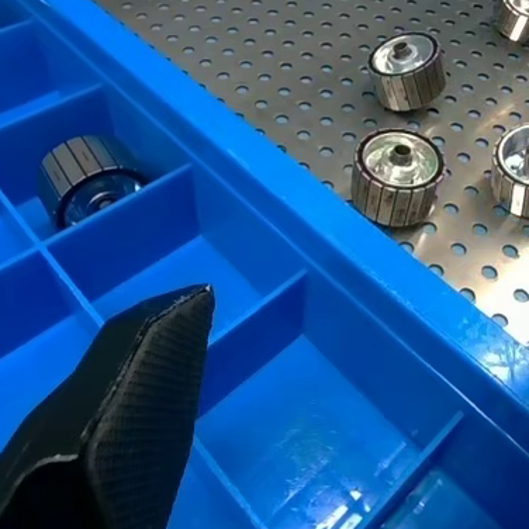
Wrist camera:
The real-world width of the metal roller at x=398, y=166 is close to 0.03 m.
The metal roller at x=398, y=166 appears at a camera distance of 0.23 m.
